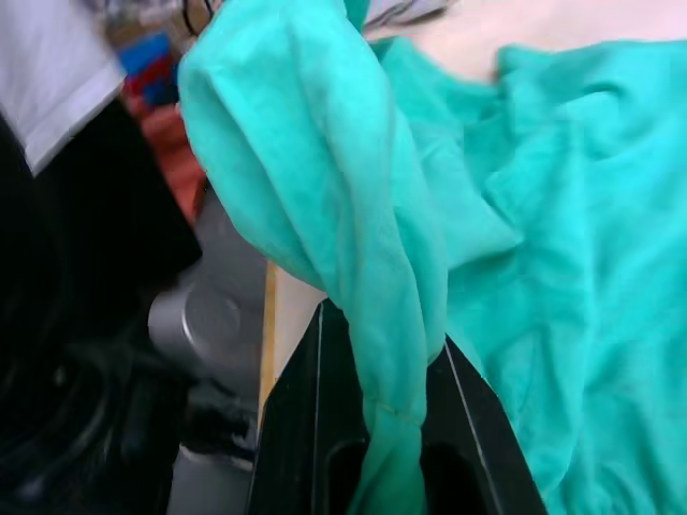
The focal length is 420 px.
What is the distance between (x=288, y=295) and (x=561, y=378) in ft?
0.41

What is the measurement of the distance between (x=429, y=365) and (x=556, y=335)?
0.271ft

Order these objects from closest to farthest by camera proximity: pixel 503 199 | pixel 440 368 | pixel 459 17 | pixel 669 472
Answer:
pixel 440 368 < pixel 669 472 < pixel 503 199 < pixel 459 17

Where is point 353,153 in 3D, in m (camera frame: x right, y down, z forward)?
(0.002, -0.016, 0.068)

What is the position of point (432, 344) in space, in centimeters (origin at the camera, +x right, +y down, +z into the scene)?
(1.4, 1.4, 6.5)

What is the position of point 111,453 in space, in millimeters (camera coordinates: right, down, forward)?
(-199, 170, 355)

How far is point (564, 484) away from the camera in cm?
11.4

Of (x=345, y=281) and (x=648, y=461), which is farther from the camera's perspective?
(x=648, y=461)

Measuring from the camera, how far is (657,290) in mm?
142

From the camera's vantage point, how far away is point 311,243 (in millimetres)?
76

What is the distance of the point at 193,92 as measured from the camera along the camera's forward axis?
0.271 ft

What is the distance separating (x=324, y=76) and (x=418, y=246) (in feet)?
0.12

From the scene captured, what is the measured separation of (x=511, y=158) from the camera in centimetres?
18.5

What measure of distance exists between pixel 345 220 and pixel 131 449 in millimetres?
395

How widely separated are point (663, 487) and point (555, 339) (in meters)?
0.05

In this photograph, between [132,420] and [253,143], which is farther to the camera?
[132,420]

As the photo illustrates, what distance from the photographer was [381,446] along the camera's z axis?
0.06 metres

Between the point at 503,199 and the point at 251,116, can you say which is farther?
the point at 503,199

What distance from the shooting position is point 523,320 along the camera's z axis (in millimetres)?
136

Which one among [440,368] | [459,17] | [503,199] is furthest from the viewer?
[459,17]

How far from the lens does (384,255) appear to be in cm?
6.2

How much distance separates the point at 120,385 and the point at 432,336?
1.336 ft

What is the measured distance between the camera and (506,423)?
6.2cm
